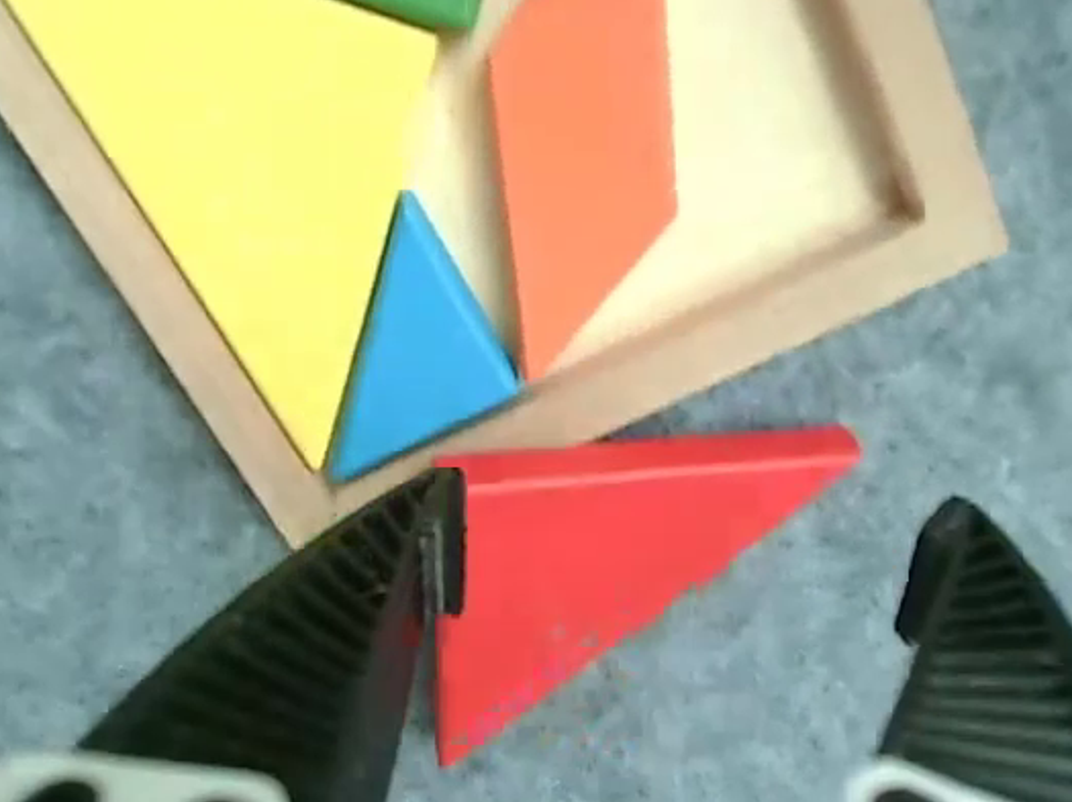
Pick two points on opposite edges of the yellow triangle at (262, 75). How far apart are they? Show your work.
Actual span ≈ 4.1 cm
Edge pixels: (116, 171), (363, 10)
Span in pixels = √((363 - 116)² + (171 - 10)²) = 295 px
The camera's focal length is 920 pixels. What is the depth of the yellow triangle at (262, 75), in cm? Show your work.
Depth = focal length · actual span / span in pixels = 920 · 4.1 / 295 = 12.8 cm
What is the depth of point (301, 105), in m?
0.127
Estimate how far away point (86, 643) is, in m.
0.164
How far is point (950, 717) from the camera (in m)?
0.082
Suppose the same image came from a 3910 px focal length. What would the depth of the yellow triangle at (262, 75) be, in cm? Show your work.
Depth = focal length · actual span / span in pixels = 3910 · 4.1 / 295 = 54.3 cm
